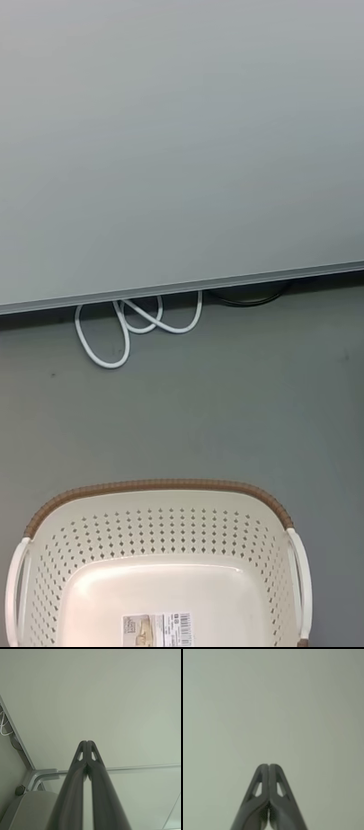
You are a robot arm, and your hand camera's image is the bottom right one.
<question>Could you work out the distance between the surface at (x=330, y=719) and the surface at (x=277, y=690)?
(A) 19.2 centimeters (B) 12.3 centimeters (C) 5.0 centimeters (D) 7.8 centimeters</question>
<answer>A</answer>
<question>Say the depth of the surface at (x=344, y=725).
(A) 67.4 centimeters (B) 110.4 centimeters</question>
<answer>A</answer>
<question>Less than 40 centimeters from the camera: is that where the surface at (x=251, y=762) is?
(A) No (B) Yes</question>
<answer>A</answer>
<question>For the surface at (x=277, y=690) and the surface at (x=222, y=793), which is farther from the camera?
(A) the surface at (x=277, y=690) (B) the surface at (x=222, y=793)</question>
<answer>B</answer>
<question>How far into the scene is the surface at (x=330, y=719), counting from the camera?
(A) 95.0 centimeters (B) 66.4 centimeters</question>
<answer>B</answer>
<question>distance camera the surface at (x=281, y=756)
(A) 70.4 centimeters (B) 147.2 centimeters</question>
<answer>A</answer>
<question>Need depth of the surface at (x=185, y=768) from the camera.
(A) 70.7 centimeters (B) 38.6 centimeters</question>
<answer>A</answer>
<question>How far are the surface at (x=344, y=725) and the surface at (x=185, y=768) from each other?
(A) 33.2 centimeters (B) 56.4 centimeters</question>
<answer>B</answer>
